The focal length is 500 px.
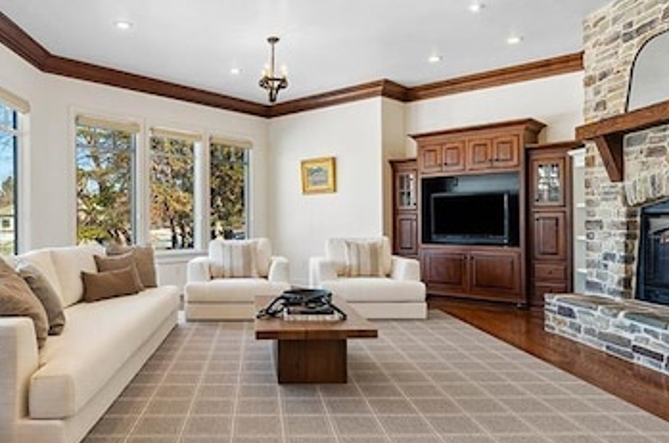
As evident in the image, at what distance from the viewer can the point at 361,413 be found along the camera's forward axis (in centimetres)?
288

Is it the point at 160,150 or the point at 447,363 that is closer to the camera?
the point at 447,363

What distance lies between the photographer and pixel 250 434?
2530 mm

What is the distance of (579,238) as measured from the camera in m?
5.89

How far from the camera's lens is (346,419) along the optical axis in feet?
9.15

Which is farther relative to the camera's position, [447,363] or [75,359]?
[447,363]

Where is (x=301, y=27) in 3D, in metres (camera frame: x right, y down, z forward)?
(-0.35, -1.91, 4.95)

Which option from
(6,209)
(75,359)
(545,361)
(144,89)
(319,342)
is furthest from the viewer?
(144,89)

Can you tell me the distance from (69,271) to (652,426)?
152 inches

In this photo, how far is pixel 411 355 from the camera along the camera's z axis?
161 inches

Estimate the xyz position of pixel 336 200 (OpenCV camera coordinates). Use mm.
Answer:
(-27, -312, 7513)

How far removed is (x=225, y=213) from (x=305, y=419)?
5.21 meters

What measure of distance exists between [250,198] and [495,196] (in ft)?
11.7

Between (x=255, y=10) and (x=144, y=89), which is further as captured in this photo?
(x=144, y=89)

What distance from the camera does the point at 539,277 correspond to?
620 cm

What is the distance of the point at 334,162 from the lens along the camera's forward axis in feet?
24.5

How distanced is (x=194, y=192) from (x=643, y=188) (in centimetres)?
529

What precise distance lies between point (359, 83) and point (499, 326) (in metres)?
3.70

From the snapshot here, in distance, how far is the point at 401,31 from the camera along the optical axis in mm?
5241

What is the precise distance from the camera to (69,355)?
7.72ft

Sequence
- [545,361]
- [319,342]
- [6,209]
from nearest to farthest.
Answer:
[319,342], [545,361], [6,209]

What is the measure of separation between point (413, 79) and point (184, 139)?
3266 mm

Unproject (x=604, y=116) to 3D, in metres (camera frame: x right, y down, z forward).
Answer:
(2.37, -0.95, 4.92)
